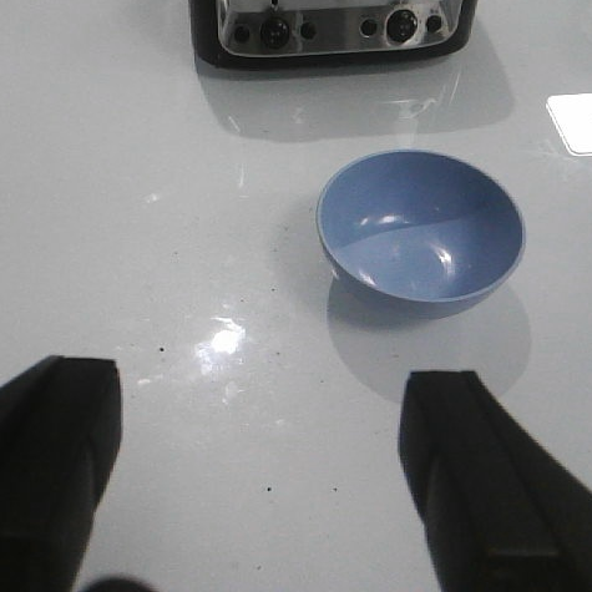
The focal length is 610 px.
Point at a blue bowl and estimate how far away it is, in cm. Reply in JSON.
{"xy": [423, 236], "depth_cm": 45.9}
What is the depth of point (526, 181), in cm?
49.9
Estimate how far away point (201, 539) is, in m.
0.337
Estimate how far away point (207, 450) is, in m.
0.367
